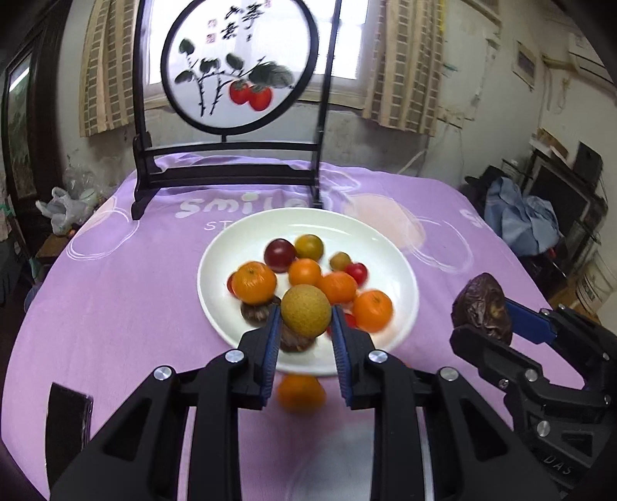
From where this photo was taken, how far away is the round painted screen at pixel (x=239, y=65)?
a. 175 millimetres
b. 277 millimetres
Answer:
b.
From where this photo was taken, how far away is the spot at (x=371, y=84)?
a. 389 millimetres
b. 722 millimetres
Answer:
b.
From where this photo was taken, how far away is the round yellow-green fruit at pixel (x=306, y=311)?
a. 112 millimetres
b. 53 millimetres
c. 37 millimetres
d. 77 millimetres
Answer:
a.
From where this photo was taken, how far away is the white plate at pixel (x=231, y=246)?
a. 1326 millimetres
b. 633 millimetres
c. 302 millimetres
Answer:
c.
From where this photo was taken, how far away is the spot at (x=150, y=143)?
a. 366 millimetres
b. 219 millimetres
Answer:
a.
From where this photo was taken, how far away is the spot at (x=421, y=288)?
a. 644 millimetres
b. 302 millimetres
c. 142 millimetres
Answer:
b.
